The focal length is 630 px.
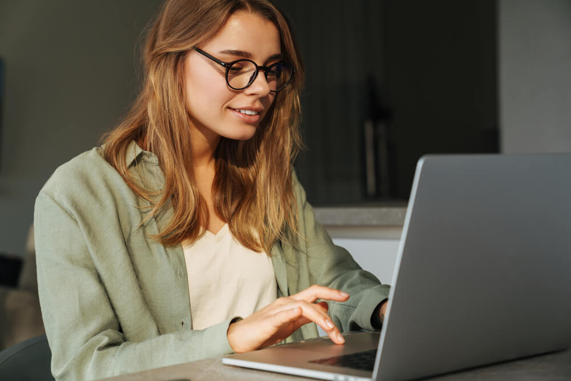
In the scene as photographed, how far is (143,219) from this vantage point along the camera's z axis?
1.12 meters

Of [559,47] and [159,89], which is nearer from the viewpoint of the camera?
[159,89]

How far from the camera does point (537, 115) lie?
11.8 feet

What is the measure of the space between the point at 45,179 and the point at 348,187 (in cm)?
248

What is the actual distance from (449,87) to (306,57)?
1.33 m

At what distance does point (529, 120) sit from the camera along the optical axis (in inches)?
142

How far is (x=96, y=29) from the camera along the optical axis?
4.57 m

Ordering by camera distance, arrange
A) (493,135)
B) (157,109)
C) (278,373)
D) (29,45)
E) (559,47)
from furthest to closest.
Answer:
(493,135) → (29,45) → (559,47) → (157,109) → (278,373)

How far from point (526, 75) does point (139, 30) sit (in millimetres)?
2901

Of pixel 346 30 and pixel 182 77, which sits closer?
pixel 182 77

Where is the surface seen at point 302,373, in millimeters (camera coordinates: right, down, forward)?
(17, 189, 644)

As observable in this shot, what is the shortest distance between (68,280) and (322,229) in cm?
66

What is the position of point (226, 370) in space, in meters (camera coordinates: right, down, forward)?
(-0.06, 0.20, 0.69)

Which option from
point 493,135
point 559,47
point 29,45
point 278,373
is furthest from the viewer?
point 493,135

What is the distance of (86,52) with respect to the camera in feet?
14.9

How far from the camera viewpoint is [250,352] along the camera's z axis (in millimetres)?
745

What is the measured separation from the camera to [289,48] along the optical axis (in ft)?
4.39

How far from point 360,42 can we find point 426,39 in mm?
643

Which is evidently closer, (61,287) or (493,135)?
(61,287)

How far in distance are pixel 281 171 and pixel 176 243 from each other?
36 cm

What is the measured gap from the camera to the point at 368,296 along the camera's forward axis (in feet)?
3.33

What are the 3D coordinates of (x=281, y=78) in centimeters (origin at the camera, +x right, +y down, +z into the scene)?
(-1, -25, 139)

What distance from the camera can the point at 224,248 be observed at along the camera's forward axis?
4.09 ft
